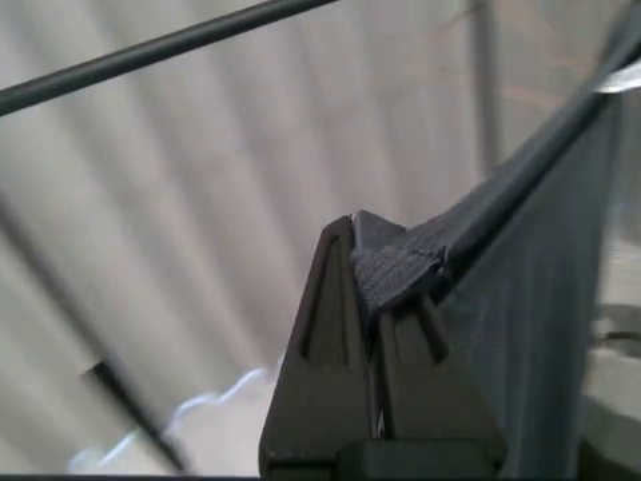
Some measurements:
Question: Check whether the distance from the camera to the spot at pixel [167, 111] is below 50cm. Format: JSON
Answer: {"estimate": false}

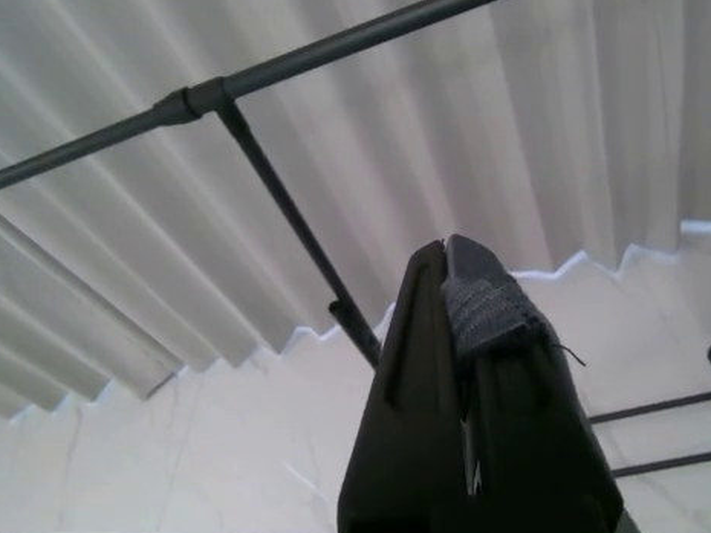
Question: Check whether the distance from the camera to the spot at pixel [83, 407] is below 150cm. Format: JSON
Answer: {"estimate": false}

